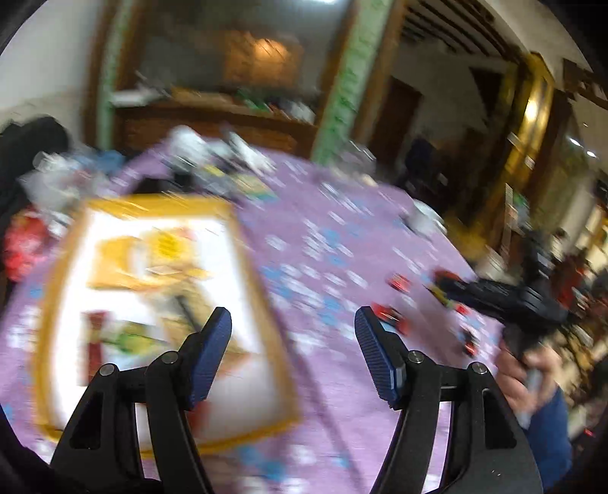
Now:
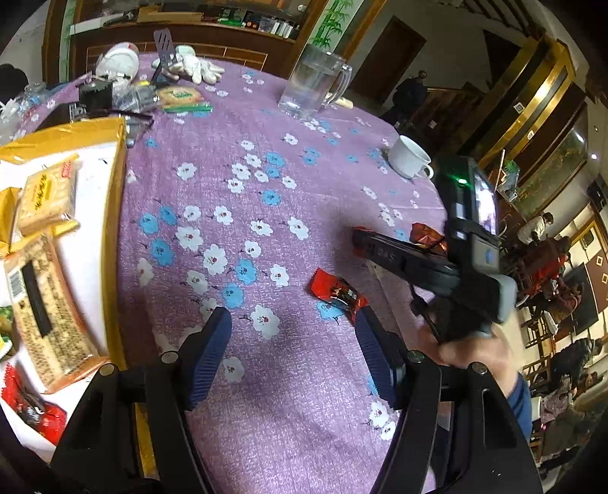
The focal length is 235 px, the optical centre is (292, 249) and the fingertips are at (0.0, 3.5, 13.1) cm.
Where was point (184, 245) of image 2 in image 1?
[292, 289]
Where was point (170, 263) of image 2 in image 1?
[289, 299]
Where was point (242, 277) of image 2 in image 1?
[332, 308]
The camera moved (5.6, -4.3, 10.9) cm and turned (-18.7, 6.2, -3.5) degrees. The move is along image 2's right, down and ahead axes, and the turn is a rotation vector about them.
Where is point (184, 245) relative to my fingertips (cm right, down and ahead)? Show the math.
Match in image 1: (292, 289)
Lens distortion: too large to triangulate
Estimated depth ≈ 17.8 cm
Right of the camera ≈ -8.9 cm
Down from the camera ≈ -0.3 cm
Offset = (right, down, depth) - fingertips = (-8.9, -0.3, 17.8) - (0.0, 3.5, 13.1) = (-8.9, -3.8, 4.7) cm
Would the fingertips close on that exact spot? no
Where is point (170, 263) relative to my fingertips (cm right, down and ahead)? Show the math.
Match in image 1: (289, 299)
Lens distortion: too large to triangulate
Estimated depth ≈ 15.7 cm
Right of the camera ≈ -9.0 cm
Down from the camera ≈ 1.1 cm
Offset = (right, down, depth) - fingertips = (-9.0, 1.1, 15.7) - (0.0, 3.5, 13.1) = (-9.0, -2.4, 2.6) cm
Would the fingertips close on that exact spot? no
